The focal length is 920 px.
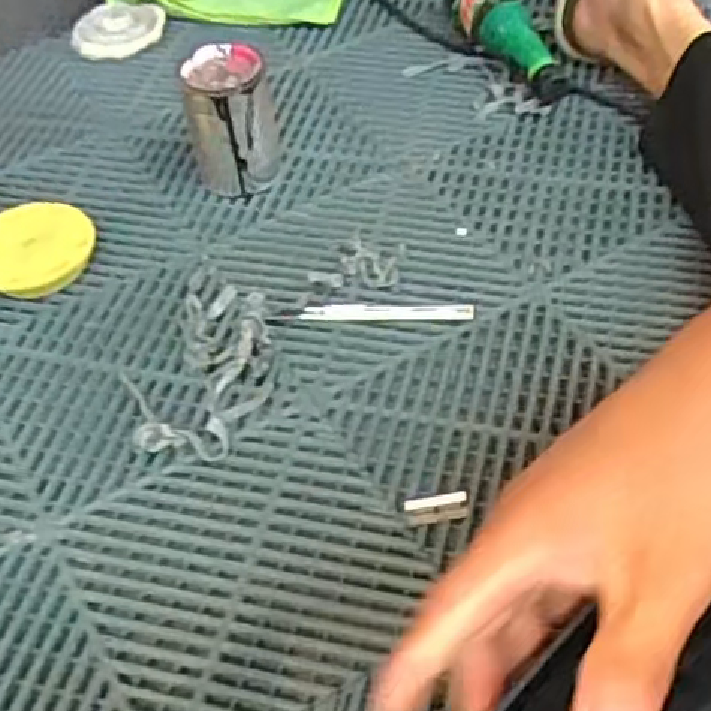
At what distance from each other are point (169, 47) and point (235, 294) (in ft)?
1.190

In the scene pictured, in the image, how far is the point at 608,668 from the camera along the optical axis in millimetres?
259

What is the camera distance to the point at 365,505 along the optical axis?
0.595 metres

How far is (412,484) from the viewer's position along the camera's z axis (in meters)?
0.607

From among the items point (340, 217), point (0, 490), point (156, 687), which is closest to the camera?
point (156, 687)

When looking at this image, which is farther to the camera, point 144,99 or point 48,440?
point 144,99

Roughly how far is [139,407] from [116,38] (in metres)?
0.480

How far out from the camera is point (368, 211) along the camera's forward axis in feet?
2.573

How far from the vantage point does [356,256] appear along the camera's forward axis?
739 mm

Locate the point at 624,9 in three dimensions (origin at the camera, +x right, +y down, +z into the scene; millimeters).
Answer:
(232, -296, 813)

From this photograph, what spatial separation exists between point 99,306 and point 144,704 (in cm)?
33.7

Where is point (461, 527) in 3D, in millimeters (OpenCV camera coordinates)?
(68, 111, 581)

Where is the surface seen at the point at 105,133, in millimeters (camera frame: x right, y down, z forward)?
(-233, -205, 883)

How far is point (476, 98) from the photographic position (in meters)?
0.874

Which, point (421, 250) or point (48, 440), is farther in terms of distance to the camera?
point (421, 250)

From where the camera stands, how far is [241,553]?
57.6 cm

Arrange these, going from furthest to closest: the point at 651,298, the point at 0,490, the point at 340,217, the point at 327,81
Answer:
the point at 327,81 → the point at 340,217 → the point at 651,298 → the point at 0,490

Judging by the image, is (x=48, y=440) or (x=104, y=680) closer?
(x=104, y=680)

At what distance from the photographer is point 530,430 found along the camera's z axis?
0.627 m

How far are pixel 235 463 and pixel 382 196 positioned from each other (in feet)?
0.967

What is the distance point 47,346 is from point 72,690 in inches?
11.15

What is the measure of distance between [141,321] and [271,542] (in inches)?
9.24

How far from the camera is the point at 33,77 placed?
95.8 centimetres
